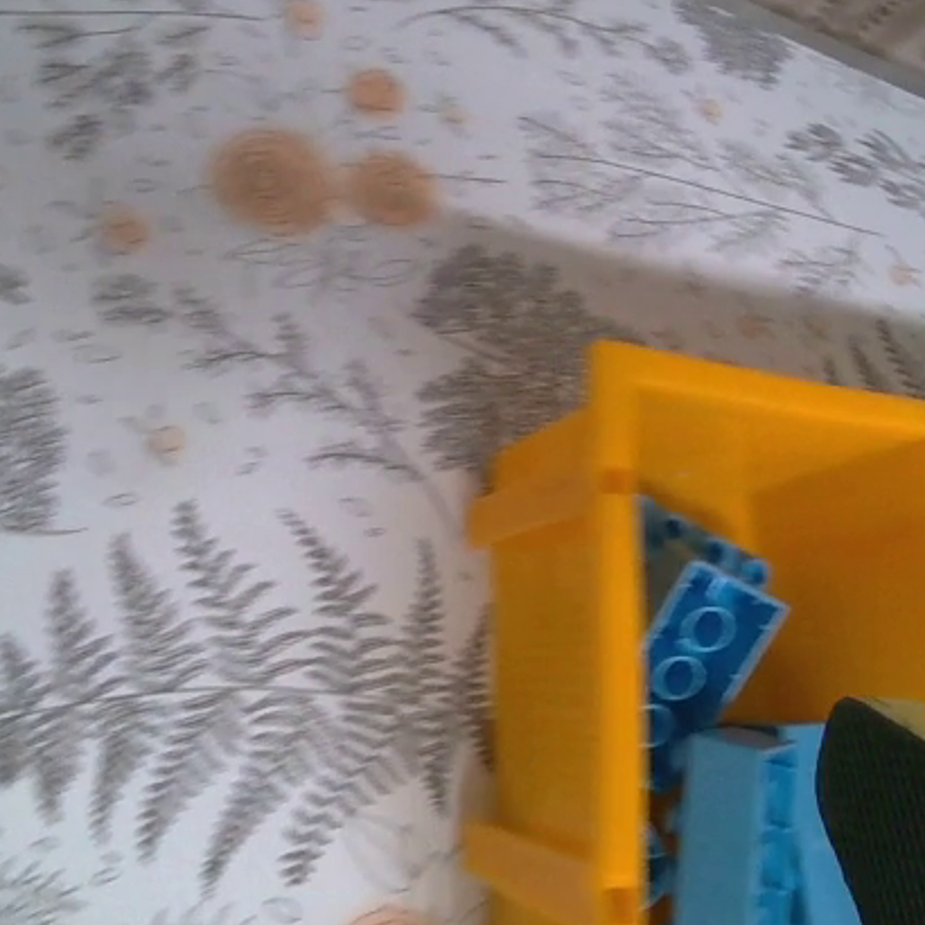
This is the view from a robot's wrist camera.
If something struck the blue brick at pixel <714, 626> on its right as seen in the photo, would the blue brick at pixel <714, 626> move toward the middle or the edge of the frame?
The middle
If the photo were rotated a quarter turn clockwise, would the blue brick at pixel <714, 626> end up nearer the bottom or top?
Bottom
